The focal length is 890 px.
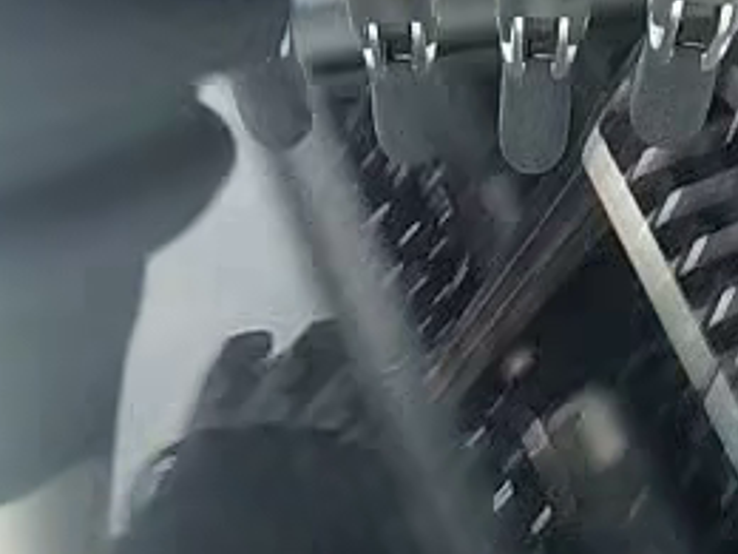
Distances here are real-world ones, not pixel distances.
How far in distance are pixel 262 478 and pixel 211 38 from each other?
157 mm

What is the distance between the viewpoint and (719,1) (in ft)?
0.41

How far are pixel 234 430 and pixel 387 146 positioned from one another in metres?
0.08

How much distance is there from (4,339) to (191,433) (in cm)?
15.0

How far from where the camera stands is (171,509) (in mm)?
197

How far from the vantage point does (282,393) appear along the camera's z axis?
0.699ft

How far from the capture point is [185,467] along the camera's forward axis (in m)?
0.20

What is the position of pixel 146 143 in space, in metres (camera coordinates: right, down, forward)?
(-0.014, -0.009, 0.060)

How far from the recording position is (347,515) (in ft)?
0.68

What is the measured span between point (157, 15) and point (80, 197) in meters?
0.01

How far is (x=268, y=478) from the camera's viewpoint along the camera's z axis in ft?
0.67

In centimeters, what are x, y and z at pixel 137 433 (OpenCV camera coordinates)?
(-5.0, 3.5, 20.5)

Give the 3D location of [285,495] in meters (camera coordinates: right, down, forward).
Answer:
(-0.018, 0.049, 0.205)

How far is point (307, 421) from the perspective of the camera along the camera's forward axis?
0.696ft

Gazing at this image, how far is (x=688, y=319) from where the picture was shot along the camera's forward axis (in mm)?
267

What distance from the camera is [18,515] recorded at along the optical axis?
7.0cm
